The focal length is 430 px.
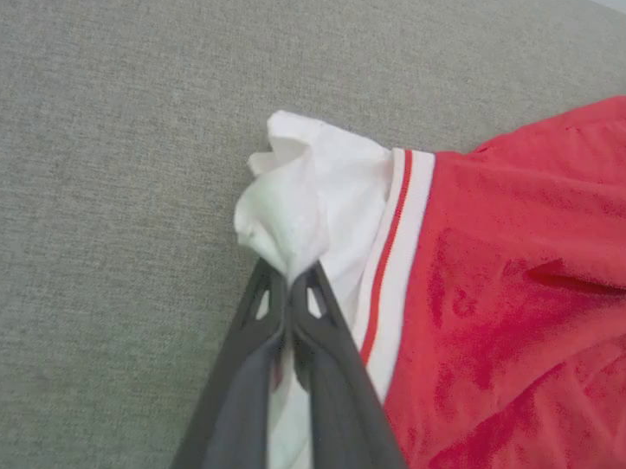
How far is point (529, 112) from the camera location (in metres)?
0.252

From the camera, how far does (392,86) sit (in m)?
0.224

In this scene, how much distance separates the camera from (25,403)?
119 mm

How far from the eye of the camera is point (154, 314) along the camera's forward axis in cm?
14.1

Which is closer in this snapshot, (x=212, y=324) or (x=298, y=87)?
(x=212, y=324)

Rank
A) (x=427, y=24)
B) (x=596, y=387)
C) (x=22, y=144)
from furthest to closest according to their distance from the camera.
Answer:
(x=427, y=24), (x=596, y=387), (x=22, y=144)

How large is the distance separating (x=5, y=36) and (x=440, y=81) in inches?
8.39

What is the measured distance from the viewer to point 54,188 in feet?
0.480

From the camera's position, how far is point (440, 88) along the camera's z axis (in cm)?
23.5

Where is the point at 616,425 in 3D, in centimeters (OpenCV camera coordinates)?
(11.6, 7.3, 16.9)

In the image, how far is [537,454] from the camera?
0.154 metres

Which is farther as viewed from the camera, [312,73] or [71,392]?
[312,73]

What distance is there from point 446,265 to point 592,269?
6.7 centimetres

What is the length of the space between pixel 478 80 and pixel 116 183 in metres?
0.206

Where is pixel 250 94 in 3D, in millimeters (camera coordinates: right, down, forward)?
(-29, -64, 192)

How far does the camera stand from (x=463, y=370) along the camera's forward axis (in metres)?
0.157

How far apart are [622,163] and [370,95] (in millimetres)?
153

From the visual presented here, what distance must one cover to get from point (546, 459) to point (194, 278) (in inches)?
5.53

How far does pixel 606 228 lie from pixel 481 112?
0.276ft

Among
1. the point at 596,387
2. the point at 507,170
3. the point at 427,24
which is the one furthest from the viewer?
the point at 427,24

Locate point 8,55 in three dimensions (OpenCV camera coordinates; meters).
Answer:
(-0.127, -0.075, 0.163)

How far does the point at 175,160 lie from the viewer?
16.6cm
